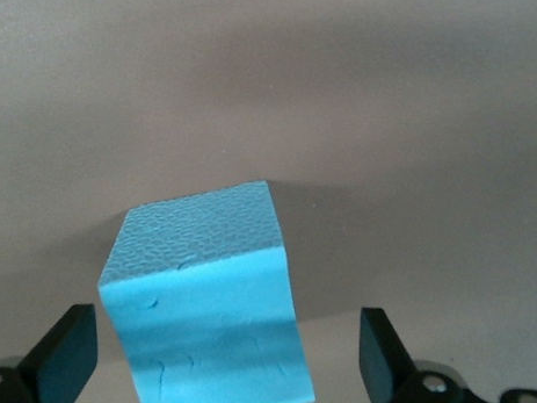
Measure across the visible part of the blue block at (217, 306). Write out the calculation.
True size ≈ 5.7 cm
Opposite edges: (114, 329), (291, 290)
Apparent size = √((291 - 114)² + (329 - 290)²) = 181 px
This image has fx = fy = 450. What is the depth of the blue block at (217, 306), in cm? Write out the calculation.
Depth = focal length × true size / apparent size = 450 × 5.7 / 181 = 14.2 cm
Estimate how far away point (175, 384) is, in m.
0.147
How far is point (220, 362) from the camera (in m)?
0.146
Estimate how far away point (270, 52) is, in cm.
17.8
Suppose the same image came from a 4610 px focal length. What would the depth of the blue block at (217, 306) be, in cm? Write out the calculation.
Depth = focal length × true size / apparent size = 4610 × 5.7 / 181 = 145.2 cm
